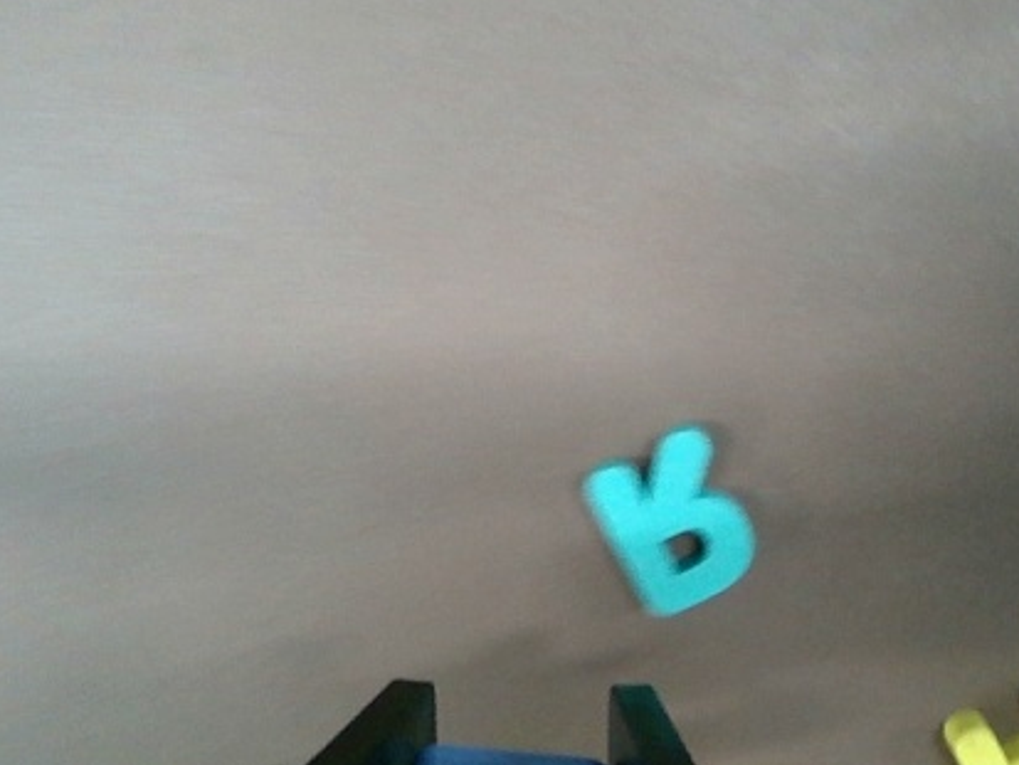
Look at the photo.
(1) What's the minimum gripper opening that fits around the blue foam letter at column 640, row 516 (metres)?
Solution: approx. 0.024 metres
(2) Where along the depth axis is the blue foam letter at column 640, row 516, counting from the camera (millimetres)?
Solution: approx. 189 millimetres
